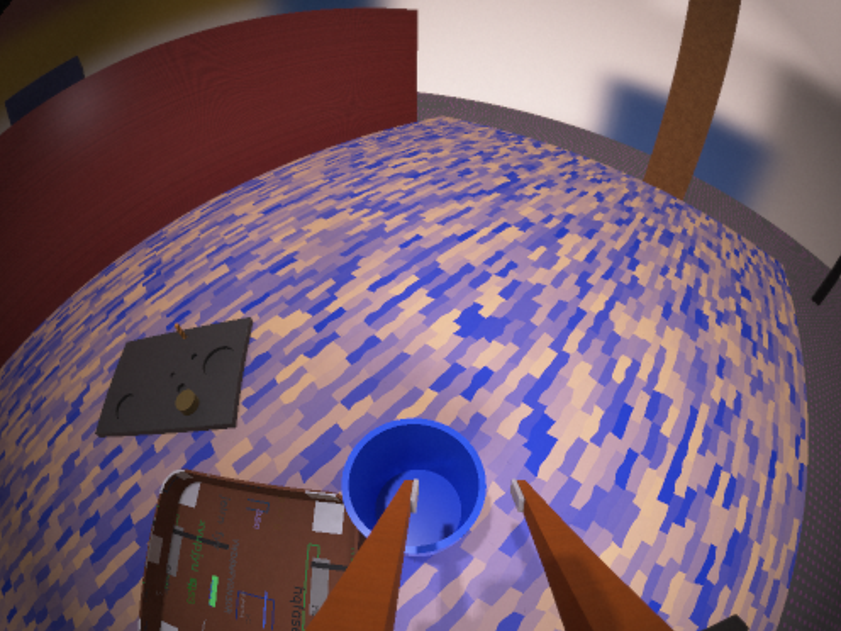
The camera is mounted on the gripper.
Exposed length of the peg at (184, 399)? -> 9 mm
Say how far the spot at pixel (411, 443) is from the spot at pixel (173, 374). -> 253 mm
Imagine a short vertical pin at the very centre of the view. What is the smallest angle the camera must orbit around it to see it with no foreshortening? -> 46 degrees
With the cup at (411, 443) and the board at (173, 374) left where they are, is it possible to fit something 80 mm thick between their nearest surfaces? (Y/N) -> Y
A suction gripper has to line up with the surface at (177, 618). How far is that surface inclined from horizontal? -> 0 degrees
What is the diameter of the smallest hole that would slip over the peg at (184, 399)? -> 21 mm
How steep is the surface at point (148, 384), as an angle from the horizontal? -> 0 degrees
